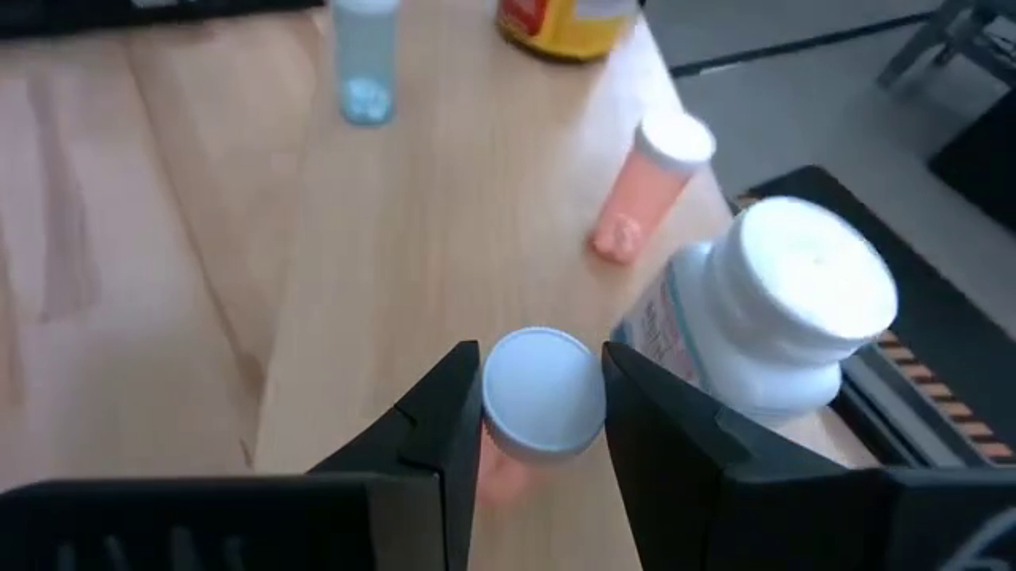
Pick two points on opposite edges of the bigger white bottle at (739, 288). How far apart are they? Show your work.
True size ≈ 5.4 cm
Edges: (686, 248), (839, 364)
Apparent size = sqrt((839 - 686)^2 + (364 - 248)^2) = 192 px
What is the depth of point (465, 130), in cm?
27.1
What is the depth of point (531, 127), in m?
0.284
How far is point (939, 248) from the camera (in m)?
1.782
